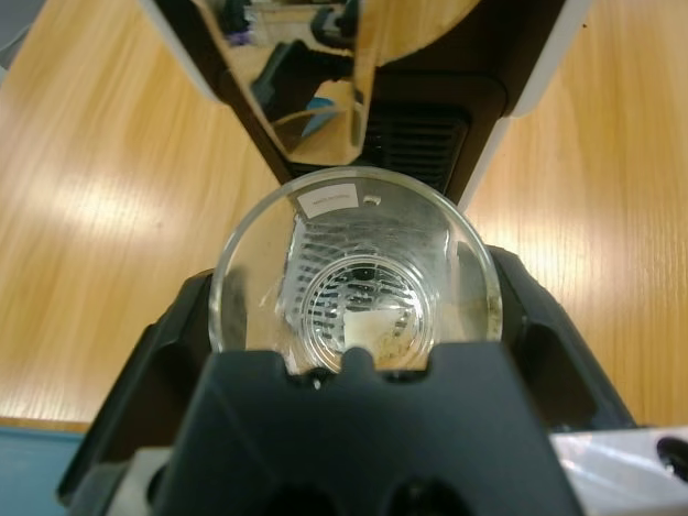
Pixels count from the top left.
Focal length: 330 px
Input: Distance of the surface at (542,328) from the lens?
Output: about 7.6 centimetres
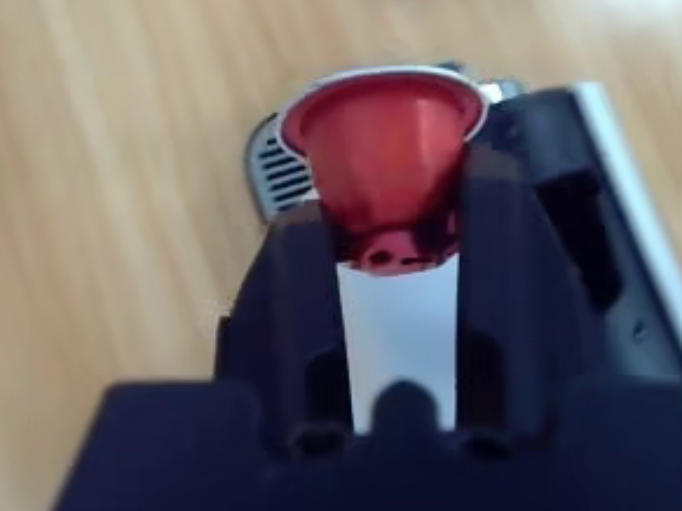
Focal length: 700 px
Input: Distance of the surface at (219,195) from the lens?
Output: about 37.9 centimetres
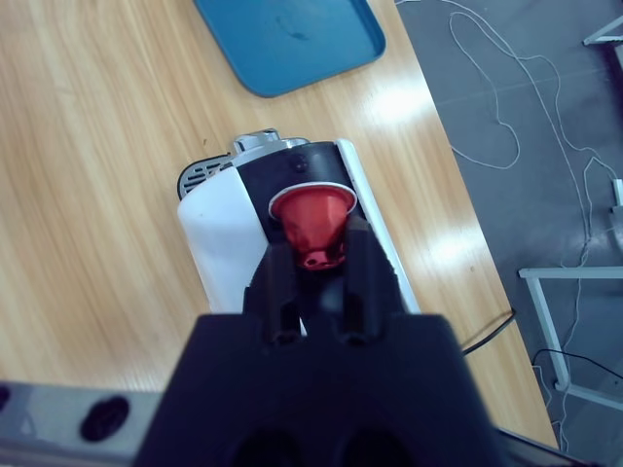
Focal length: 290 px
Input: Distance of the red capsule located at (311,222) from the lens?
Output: about 10.6 centimetres
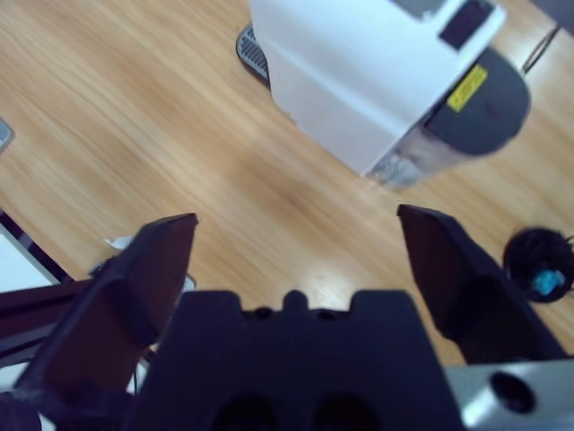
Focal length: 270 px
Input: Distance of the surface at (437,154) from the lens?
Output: about 24.4 centimetres
